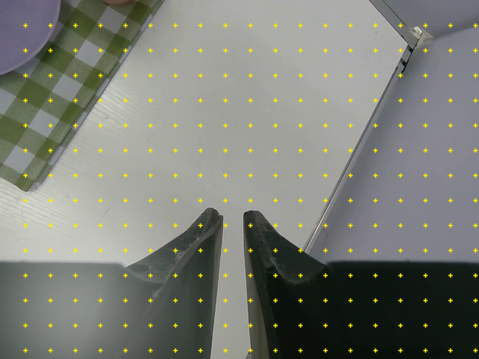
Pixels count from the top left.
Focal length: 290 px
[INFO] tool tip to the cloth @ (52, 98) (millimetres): 295
